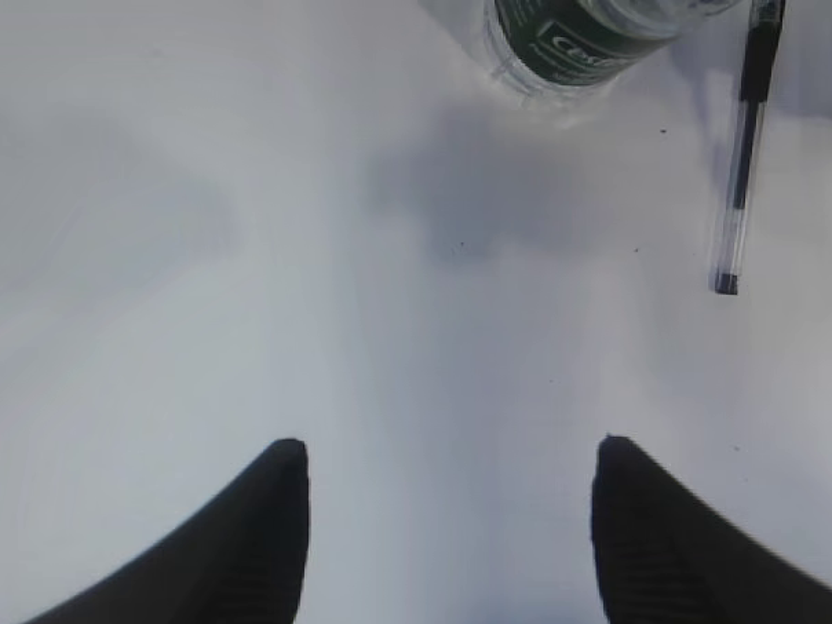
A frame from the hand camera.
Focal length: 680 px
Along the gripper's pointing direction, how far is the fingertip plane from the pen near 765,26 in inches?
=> 8.5 inches.
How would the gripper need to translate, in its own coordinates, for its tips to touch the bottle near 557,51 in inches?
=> Right: 1.4 inches, up: 2.8 inches, forward: 5.4 inches.
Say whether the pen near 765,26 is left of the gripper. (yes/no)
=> No.
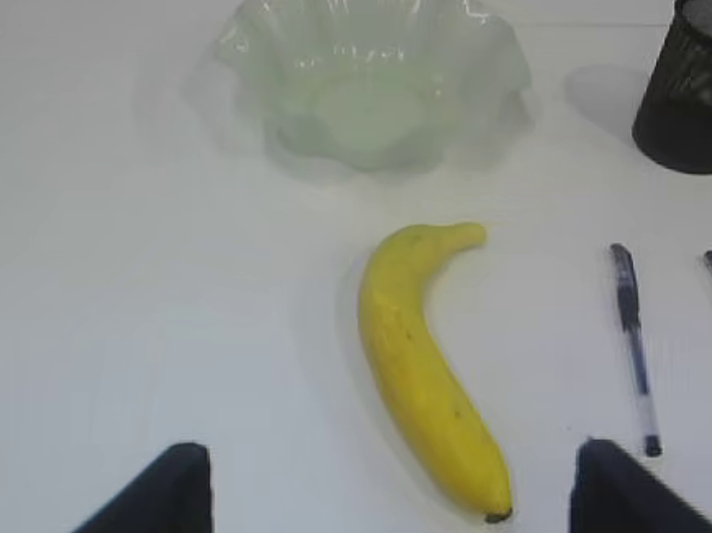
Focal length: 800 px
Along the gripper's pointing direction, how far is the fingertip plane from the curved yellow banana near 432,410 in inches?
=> 9.7 inches.
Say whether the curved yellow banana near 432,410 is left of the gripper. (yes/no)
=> No.
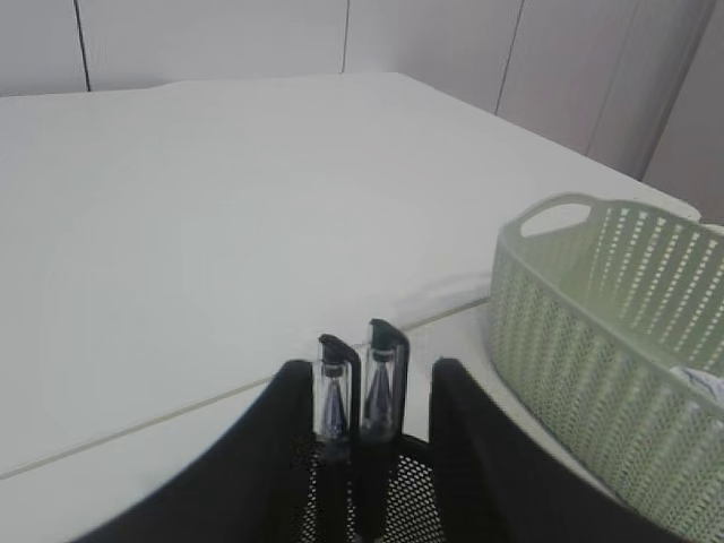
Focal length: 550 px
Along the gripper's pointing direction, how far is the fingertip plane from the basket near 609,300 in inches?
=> 10.6 inches.
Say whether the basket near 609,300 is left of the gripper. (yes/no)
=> No.
